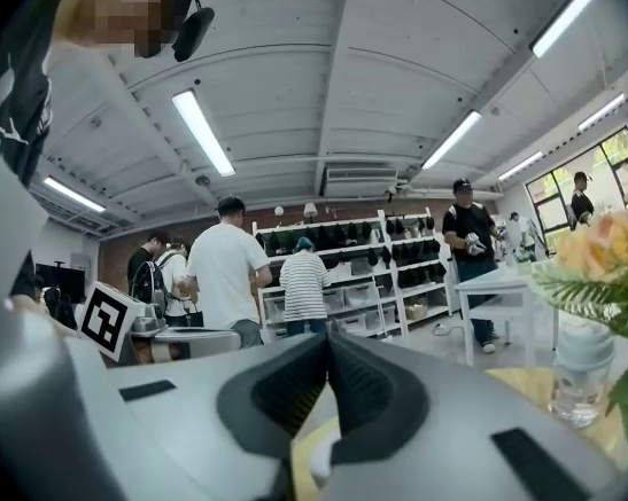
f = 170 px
Operator: How far does the spot at pixel [245, 104] sit from the spot at pixel [435, 194], in feet?
Robot: About 13.6 feet
Operator: Please tell me the depth of the spot at pixel [355, 265] as seen from the camera. Give it in feet.
Robot: About 8.3 feet
Operator: I'd like to know the distance between the spot at pixel [355, 265] and the spot at pixel [392, 303]. Give it in feet.
Robot: About 2.8 feet
Operator: Need the farther of the spot at pixel [245, 104] and the spot at pixel [392, 303] from the camera.
Robot: The spot at pixel [392, 303]
Operator: What's the range from the camera to the spot at pixel [429, 241], in feet?
Robot: About 8.7 feet
Operator: Find the depth of the spot at pixel [444, 158]. Give it in feet.
Robot: About 8.9 feet
Operator: How far back from the lens is the spot at pixel [435, 194], in feet?
Robot: About 11.2 feet
